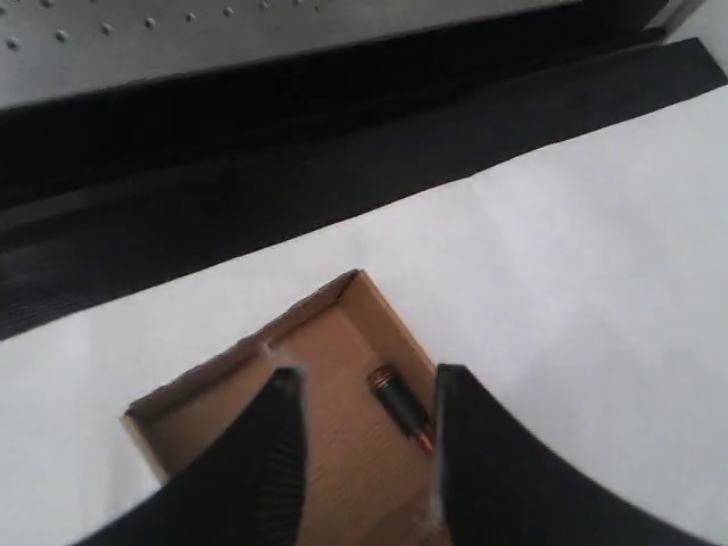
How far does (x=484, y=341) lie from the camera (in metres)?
0.403

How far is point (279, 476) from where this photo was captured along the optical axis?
86 millimetres

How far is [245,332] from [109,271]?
9.2 cm

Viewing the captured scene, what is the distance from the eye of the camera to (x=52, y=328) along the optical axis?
1.090 ft

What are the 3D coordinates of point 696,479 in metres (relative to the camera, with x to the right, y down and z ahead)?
(0.236, 0.164, 0.402)

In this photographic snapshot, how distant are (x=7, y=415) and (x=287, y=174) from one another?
0.228 m

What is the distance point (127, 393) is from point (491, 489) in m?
0.302

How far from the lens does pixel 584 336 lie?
428mm

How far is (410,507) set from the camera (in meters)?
0.338

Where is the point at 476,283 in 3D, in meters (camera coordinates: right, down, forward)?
(0.083, 0.026, 0.421)

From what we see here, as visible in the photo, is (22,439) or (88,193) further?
(88,193)

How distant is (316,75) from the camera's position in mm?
427

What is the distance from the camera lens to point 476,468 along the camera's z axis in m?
0.084

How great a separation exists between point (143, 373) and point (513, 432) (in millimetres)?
295

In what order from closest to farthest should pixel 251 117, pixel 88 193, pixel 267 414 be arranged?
pixel 267 414
pixel 88 193
pixel 251 117

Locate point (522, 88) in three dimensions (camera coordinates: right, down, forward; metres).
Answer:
(0.147, -0.149, 0.525)

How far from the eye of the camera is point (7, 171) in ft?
1.186

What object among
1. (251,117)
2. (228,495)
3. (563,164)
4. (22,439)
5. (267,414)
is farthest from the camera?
(563,164)

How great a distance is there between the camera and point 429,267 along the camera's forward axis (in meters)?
0.416

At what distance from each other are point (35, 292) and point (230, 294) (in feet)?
0.367

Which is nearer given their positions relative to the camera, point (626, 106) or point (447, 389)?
point (447, 389)

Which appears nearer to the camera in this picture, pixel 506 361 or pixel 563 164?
pixel 506 361

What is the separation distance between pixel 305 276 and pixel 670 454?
289 mm
